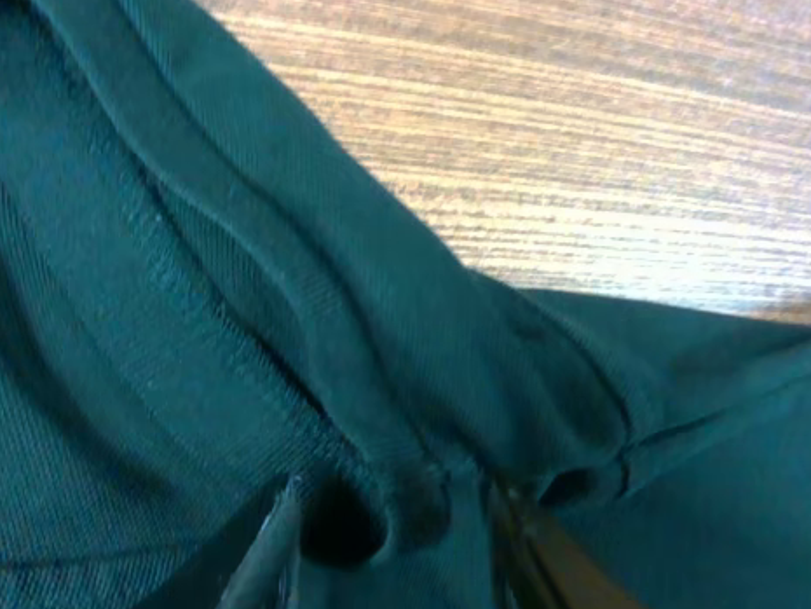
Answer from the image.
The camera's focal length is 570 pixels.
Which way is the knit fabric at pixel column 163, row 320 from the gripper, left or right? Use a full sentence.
From the hand's current position, the knit fabric at pixel column 163, row 320 is to the left.
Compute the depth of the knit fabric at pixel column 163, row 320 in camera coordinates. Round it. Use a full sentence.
The image puts the knit fabric at pixel column 163, row 320 at a depth of 11 centimeters.
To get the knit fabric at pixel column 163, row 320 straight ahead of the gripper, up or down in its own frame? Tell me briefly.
Move up.
